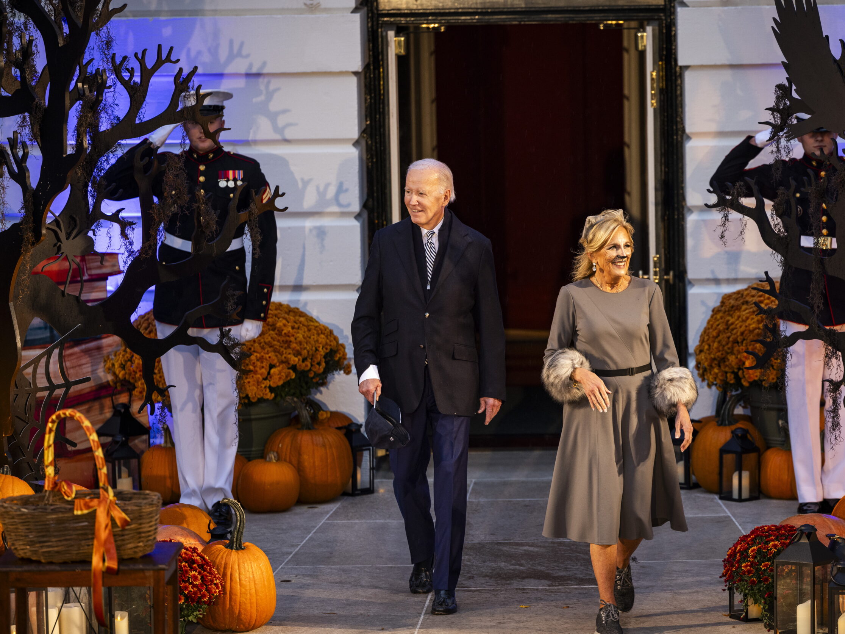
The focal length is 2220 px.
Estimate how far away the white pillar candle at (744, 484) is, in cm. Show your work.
Opposite edges: (744, 470), (744, 499)
Real size ≈ 17.3 cm
Size in the image = 499 − 470 = 29 px
Depth = focal length × real size ÷ size in the image = 2220 × 17.3 ÷ 29 = 1324.3 cm
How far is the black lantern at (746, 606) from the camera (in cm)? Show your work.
Opposite edges: (733, 587), (733, 619)
Real size ≈ 12.9 cm
Size in the image = 619 − 587 = 32 px
Depth = focal length × real size ÷ size in the image = 2220 × 12.9 ÷ 32 = 894.9 cm
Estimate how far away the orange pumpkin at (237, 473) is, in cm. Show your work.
Opposite edges: (242, 455), (233, 498)
Real size ≈ 26.6 cm
Size in the image = √((242 − 233)² + (498 − 455)²) = 44 px
Depth = focal length × real size ÷ size in the image = 2220 × 26.6 ÷ 44 = 1342.1 cm
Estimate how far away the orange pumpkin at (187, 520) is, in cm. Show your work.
Opposite edges: (161, 508), (211, 528)
Real size ≈ 25.4 cm
Size in the image = √((211 − 161)² + (528 − 508)²) = 54 px
Depth = focal length × real size ÷ size in the image = 2220 × 25.4 ÷ 54 = 1044.2 cm
